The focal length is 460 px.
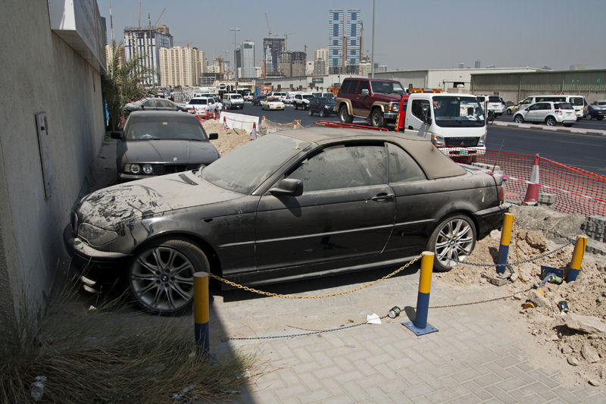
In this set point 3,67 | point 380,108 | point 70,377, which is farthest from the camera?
point 380,108

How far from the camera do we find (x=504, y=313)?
182 inches

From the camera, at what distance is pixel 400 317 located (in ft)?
14.7

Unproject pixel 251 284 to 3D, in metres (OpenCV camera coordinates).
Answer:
(-0.49, 0.80, 4.41)

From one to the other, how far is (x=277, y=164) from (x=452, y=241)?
2363 mm

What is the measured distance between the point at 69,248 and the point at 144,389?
1.86 metres

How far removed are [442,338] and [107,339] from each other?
110 inches

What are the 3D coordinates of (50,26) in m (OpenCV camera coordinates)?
(-3.45, -2.40, 6.25)

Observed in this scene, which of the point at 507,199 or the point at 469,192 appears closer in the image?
the point at 469,192

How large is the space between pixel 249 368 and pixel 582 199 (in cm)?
777

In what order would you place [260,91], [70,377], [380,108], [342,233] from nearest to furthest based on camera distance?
1. [70,377]
2. [342,233]
3. [380,108]
4. [260,91]

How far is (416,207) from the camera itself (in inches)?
198

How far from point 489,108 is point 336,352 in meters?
37.9

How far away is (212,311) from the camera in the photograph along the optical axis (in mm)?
4426

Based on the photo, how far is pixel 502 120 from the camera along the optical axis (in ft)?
118

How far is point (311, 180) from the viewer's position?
4.61m

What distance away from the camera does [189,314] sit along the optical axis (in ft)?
14.0

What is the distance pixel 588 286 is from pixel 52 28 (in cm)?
741

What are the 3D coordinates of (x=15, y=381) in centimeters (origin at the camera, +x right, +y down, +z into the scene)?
(-165, 103, 263)

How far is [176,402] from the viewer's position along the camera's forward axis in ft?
9.76

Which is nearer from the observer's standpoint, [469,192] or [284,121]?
[469,192]

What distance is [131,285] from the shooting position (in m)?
4.02
